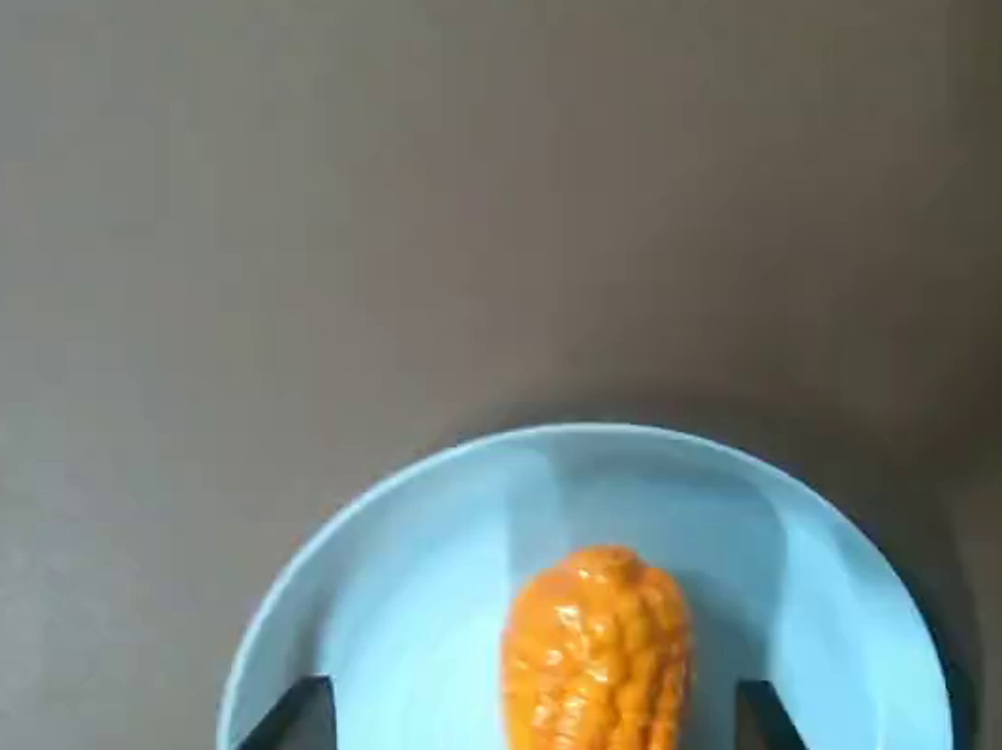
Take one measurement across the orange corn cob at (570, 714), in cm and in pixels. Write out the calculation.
True span ≈ 4.1 cm
Opposite edges: (502, 714), (683, 714)
Span in pixels = 683 − 502 = 181 px
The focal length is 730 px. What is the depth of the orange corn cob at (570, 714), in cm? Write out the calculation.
Distance = focal length × true span / span in pixels = 730 × 4.1 / 181 = 16.5 cm
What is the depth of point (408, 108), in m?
0.176
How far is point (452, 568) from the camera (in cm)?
19.0
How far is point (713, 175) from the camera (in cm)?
18.1
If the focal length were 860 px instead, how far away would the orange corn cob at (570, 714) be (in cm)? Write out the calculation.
Distance = focal length × true span / span in pixels = 860 × 4.1 / 181 = 19.5 cm
